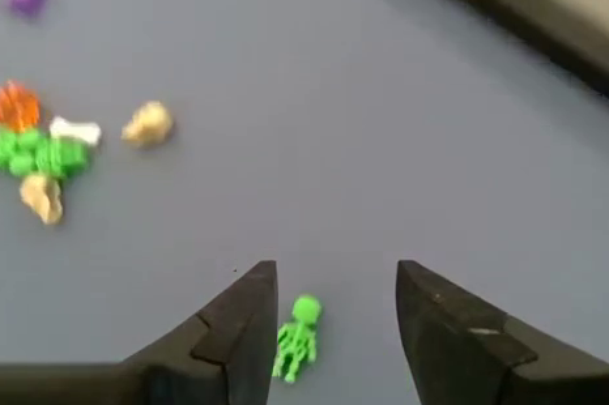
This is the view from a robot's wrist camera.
The lateral and vertical move bringing the gripper in line with the small green skeleton at 298,335 is 1.0 cm to the left and 5.1 cm down.
Measured along the approach axis, the fingertips are short of the small green skeleton at 298,335 by 4.8 cm.
